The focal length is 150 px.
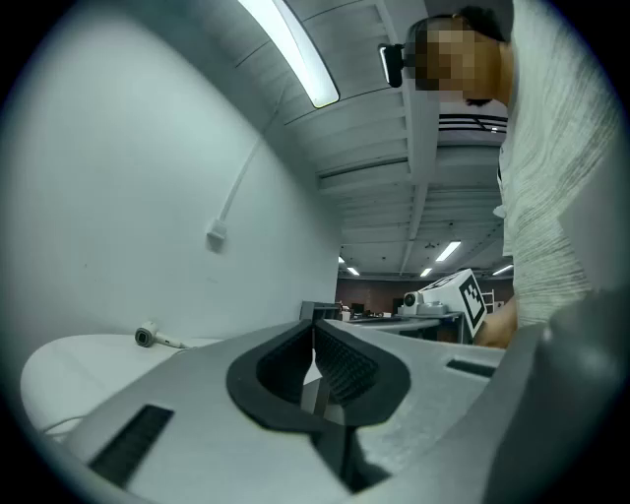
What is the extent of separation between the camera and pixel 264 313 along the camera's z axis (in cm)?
98.9

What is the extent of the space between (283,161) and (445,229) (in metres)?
3.26

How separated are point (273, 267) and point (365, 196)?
1775mm

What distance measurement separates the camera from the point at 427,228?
100.19 inches

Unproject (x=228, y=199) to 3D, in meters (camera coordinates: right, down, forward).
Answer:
(-0.481, -0.291, 0.753)

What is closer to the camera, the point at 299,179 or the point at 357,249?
the point at 299,179

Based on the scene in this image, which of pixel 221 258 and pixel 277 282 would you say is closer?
pixel 221 258

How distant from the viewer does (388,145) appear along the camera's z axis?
1.22 metres

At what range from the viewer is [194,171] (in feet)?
1.85

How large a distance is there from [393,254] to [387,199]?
2214 millimetres

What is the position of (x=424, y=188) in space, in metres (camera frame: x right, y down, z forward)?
(1.313, -0.734, 1.442)

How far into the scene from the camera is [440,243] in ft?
9.51

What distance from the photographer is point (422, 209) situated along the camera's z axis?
5.879ft

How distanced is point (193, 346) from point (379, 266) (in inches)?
196.76

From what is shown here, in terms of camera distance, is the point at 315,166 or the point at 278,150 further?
the point at 315,166

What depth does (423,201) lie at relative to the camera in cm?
164.2

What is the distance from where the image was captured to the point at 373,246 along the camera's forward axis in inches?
142.04
